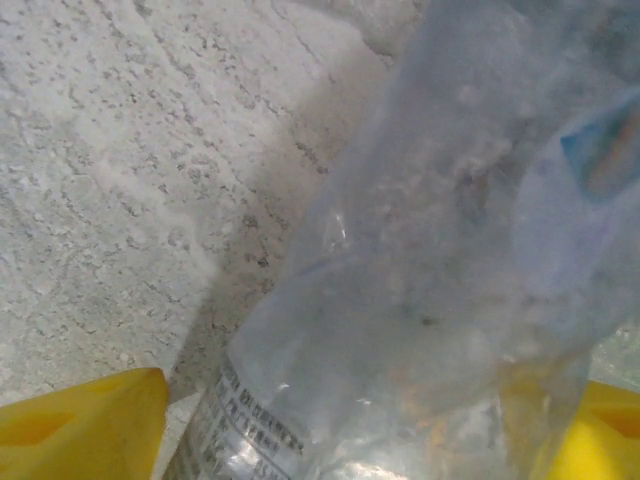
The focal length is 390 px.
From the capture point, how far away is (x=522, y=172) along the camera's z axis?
95 mm

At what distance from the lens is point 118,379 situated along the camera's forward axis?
0.083m

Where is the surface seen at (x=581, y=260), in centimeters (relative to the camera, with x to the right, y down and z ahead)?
(6.7, 0.5, 10.1)

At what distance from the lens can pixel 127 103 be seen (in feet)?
0.285

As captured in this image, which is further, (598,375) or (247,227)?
(598,375)

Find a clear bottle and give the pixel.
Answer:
(420,260)

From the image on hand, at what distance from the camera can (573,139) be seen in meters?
0.096

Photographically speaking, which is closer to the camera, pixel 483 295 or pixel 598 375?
pixel 483 295

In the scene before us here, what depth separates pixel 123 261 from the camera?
3.54 inches

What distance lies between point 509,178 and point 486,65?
28 millimetres

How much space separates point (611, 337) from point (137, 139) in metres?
0.139

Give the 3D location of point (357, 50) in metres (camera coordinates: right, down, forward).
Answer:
(0.008, -0.046, 0.094)

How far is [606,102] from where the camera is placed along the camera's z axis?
3.84 inches

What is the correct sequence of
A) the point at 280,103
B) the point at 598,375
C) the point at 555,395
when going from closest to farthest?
the point at 555,395, the point at 280,103, the point at 598,375

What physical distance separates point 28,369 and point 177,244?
0.144 ft

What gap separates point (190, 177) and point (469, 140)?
0.066m

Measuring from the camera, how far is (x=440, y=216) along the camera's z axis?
0.092 m

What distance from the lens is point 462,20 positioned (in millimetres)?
96
